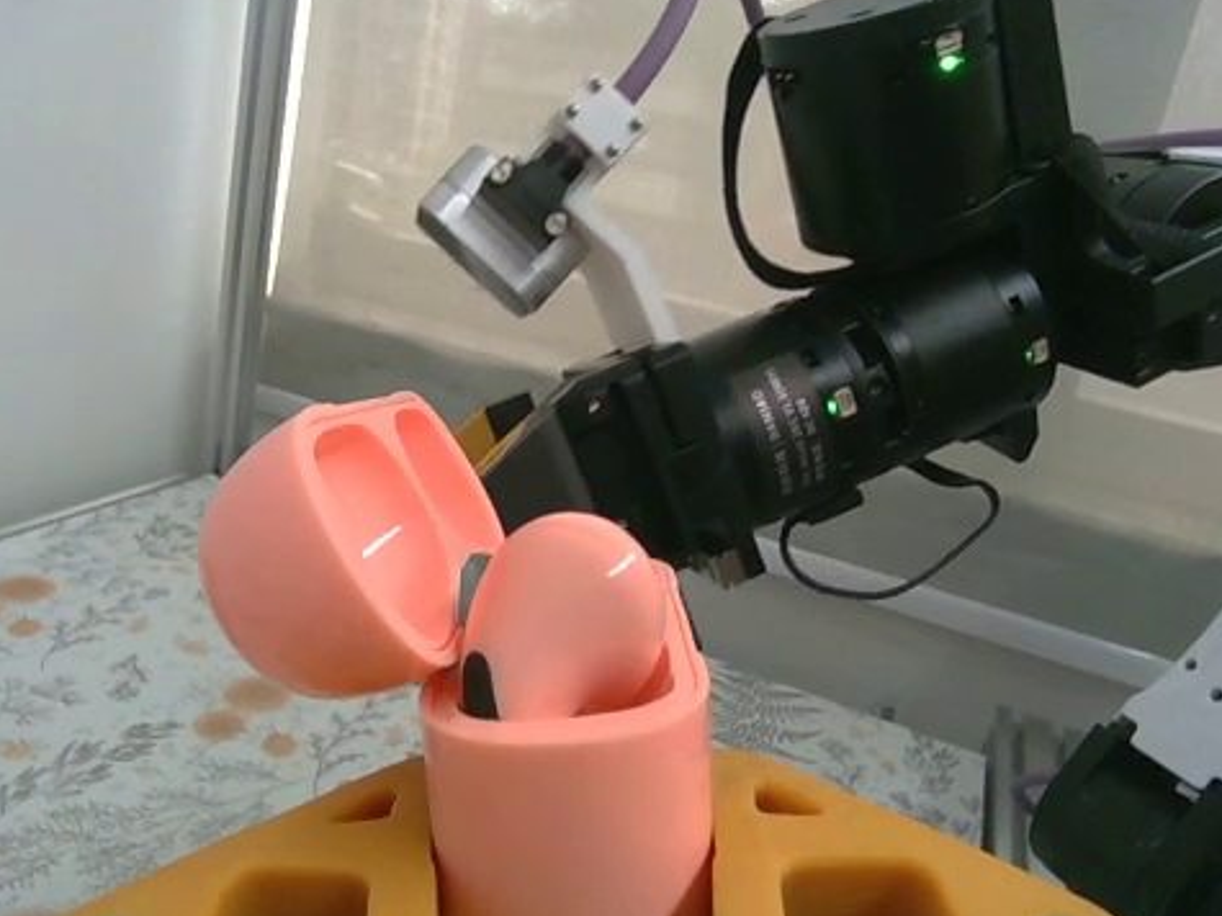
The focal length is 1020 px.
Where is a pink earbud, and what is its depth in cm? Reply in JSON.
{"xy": [564, 626], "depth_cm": 6.9}
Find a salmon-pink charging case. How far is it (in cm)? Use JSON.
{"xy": [572, 822], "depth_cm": 6.5}
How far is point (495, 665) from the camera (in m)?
0.070
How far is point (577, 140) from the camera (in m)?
0.248
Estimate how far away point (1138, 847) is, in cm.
40.2
